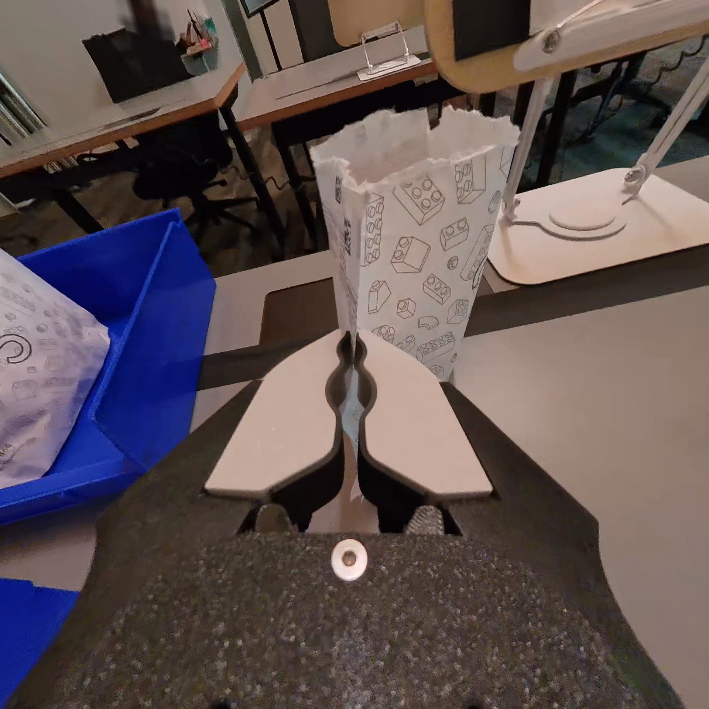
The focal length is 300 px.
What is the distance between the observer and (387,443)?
7.4cm

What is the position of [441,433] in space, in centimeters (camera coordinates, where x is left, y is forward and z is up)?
(-2.3, 7.7, -2.1)

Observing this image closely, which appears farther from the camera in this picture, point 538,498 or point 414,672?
point 538,498

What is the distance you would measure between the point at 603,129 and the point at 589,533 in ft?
8.652

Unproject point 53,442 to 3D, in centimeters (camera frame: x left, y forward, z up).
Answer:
(28.8, 28.5, -8.5)

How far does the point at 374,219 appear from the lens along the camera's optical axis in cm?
11.1

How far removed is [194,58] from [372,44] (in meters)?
2.670

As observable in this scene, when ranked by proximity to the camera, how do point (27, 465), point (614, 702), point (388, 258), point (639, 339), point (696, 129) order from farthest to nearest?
point (696, 129)
point (27, 465)
point (639, 339)
point (388, 258)
point (614, 702)

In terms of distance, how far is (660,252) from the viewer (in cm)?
28.7

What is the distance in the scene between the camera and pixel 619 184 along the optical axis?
0.360m

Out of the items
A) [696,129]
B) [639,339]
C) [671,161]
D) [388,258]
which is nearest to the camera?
[388,258]

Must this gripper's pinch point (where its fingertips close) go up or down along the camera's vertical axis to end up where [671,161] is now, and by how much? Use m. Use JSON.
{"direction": "up", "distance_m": 0.971}

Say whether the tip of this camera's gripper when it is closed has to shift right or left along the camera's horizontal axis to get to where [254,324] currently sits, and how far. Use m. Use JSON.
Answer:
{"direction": "left", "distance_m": 0.118}

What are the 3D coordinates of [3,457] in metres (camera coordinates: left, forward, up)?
(0.305, 0.258, -0.090)

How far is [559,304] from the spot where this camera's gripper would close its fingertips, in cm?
24.0

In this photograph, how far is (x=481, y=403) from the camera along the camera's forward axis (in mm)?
239

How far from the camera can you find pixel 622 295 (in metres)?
0.271

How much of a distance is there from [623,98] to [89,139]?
3.066 meters

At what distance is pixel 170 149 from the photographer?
1.219 m

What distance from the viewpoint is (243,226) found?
2.100m

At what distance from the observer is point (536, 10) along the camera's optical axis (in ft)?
0.654

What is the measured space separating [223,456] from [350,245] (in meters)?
0.084

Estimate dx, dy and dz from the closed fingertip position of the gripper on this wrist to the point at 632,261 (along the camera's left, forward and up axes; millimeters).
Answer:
(-273, 147, 82)

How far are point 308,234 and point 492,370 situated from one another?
1.809 meters

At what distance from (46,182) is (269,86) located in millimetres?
1081

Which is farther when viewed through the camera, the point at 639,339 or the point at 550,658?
the point at 639,339

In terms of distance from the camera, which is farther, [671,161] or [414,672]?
[671,161]
